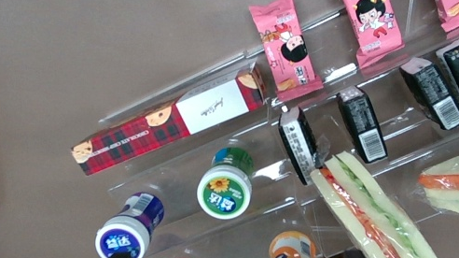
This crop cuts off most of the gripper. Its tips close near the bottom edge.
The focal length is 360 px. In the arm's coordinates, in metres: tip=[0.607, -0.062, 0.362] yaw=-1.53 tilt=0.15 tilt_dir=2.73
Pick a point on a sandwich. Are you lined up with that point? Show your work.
Sandwich: pixel (396, 249)
Spot straight below the gripper: (274, 104)
Gap right in the image ≈ 0.113 m
Gap up in the image ≈ -0.091 m
Image right, in the arm's axes = (cos(yaw), sin(yaw)) = (cos(-1.53), sin(-1.53)) = (0.041, -0.999)
Image up, in the arm's axes = (-sin(yaw), cos(yaw)) = (0.999, 0.041)
Move = gap right × image right + gap up × image up = 0.113 × (0.041, -0.999) + (-0.091) × (0.999, 0.041) = (-0.086, -0.117) m
New position = tip + move = (0.607, -0.062) + (-0.086, -0.117) = (0.521, -0.179) m
Length of the move = √((-0.086)² + (-0.117)²) = 0.145 m
Lined up (within 0.02 m)? 0.145 ≥ 0.02, so no
